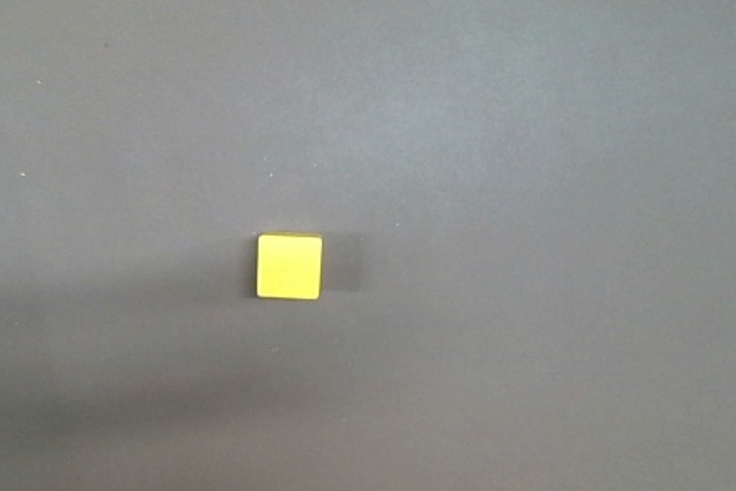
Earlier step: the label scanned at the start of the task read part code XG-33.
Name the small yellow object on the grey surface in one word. Block
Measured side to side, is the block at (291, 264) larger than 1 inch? Yes.
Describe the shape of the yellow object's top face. Square with slightly rounded corners
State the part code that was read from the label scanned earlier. The part code read from the label was XG-33.
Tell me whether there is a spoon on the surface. No, there is no spoon on the surface.
